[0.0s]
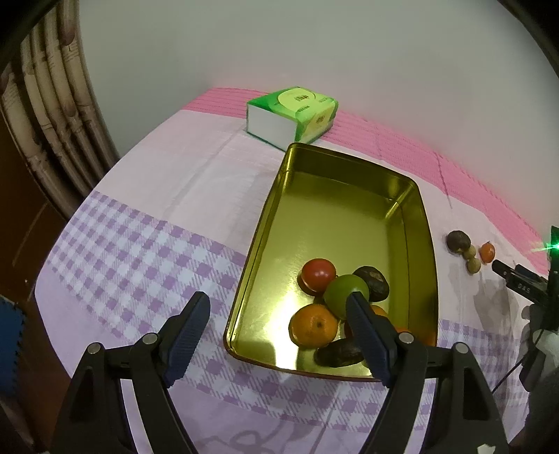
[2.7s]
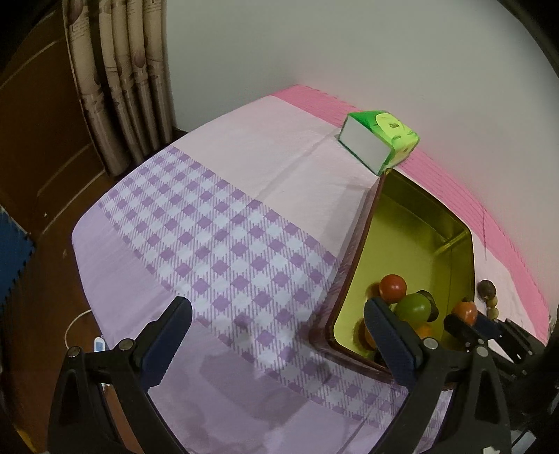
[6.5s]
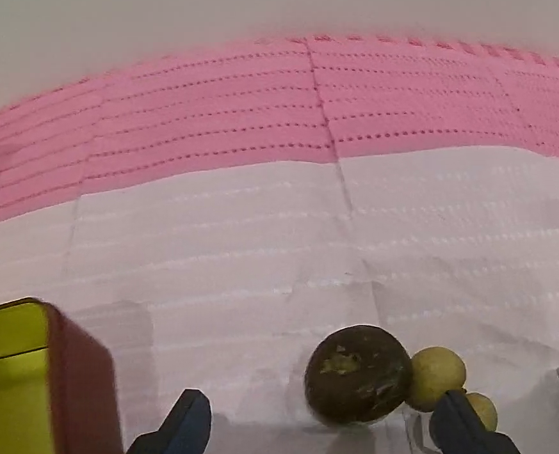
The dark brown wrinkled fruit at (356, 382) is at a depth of 127 mm.
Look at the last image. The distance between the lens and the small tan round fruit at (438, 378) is 130 mm.
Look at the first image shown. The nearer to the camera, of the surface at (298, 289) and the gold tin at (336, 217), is the surface at (298, 289).
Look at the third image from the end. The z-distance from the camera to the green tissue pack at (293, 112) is 261 mm.
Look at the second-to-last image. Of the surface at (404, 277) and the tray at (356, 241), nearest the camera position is the tray at (356, 241).
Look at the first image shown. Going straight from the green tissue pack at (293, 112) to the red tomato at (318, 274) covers 220 mm.
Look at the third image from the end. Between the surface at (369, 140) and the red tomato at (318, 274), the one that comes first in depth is the red tomato at (318, 274).
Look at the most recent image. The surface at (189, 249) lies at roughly 193 mm from the camera.
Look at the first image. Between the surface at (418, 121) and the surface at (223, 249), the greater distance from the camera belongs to the surface at (418, 121).
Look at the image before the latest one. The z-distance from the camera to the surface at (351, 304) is 203 mm.
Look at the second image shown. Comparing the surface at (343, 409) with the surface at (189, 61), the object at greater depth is the surface at (189, 61).
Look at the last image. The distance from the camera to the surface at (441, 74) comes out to 274 mm.
